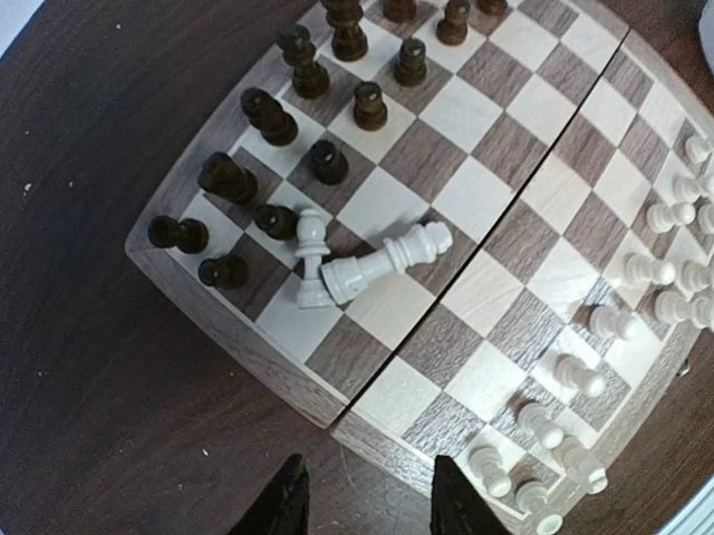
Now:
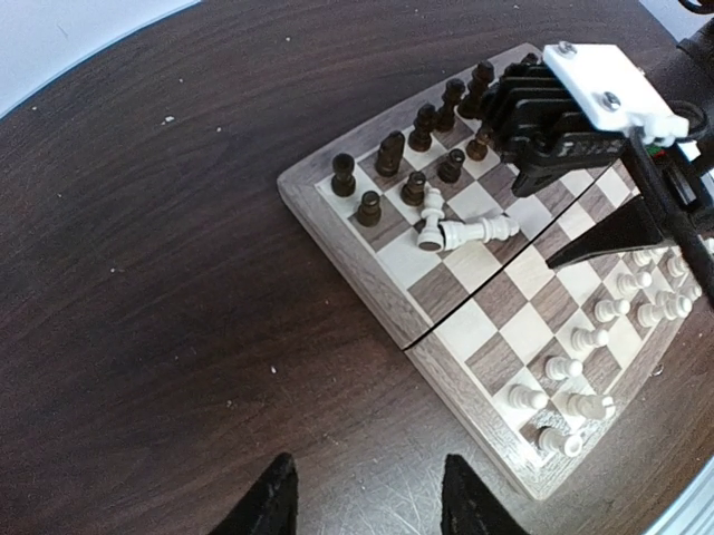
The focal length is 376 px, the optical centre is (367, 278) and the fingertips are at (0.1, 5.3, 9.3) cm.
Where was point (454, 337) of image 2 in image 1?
[381, 410]
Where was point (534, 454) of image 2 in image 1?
[512, 512]
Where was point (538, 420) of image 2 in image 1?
[513, 478]
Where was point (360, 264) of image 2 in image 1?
[240, 342]
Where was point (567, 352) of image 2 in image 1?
[550, 391]
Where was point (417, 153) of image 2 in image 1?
[281, 148]
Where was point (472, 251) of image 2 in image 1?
[385, 289]
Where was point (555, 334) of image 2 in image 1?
[529, 373]
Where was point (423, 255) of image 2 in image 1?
[315, 312]
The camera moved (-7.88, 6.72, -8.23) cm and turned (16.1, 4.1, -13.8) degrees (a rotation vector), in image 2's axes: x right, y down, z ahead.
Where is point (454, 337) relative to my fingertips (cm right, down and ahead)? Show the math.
In image 1: (381, 410)
Lens distortion: small
With the camera's turn undone = (381, 410) rotated by (-16.1, -4.1, 13.8) degrees = (303, 541)
Shift in y = 541 - 337 = 204 px
Pixels from centre = 541 - 278 = 263 px
Depth = (focal length · move down - pixels from centre · move ahead) / shift = (376 · 6.72 - 263 · (-8.23)) / 204 = (2526.72 - (-2164.49)) / 204 = 4691.21 / 204 = 23.0 cm
Right of the camera ≈ 5.5 cm
Down from the camera ≈ 3.7 cm
Offset = (right, down, depth) - fingertips = (5.5, 3.7, 23.0) - (0.1, 5.3, 9.3) = (5.4, -1.6, 13.7) cm
Between the fingers? no
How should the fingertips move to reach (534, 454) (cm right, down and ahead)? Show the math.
In image 1: (512, 512)
Lens distortion: too large to triangulate
Depth ≈ 21.0 cm
Right of the camera ≈ 10.9 cm
Down from the camera ≈ 11.5 cm
Offset = (right, down, depth) - fingertips = (10.9, 11.5, 21.0) - (0.1, 5.3, 9.3) = (10.8, 6.2, 11.7) cm
Between the fingers? no
